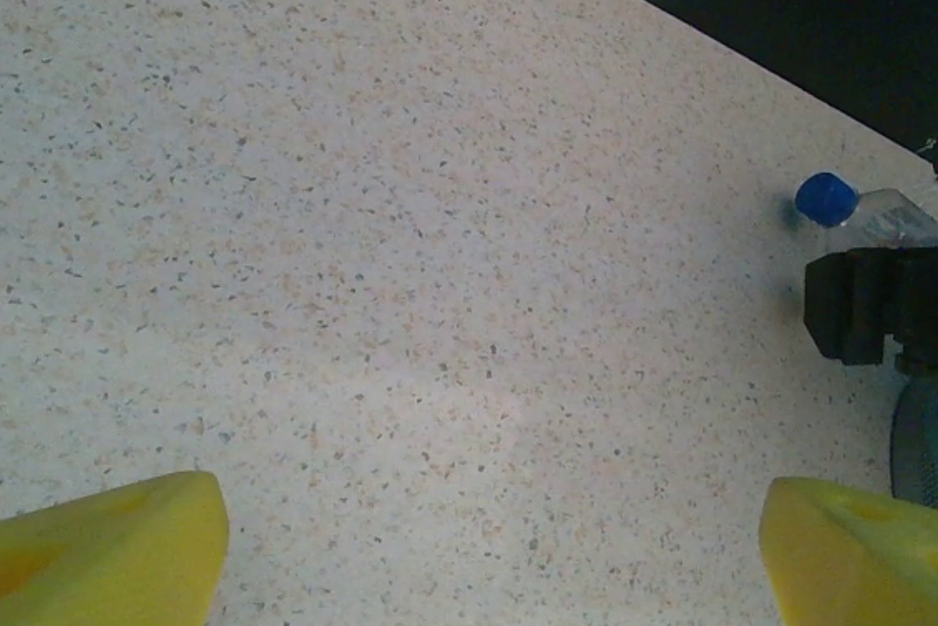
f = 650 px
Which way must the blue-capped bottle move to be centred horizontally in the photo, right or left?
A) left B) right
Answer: A
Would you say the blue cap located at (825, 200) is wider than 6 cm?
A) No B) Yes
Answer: A
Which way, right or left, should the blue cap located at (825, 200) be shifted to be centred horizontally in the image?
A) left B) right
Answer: A
